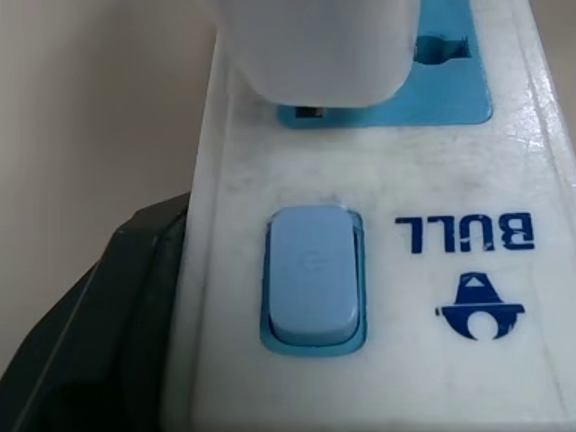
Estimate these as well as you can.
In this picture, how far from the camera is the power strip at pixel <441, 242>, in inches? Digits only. 3.1
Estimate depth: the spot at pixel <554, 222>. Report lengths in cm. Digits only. 7.8
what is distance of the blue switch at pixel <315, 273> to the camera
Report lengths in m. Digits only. 0.075
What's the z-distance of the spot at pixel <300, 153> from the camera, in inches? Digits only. 3.4
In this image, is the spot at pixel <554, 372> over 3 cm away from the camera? Yes.
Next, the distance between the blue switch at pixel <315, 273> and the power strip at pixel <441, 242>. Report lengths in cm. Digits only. 1.8
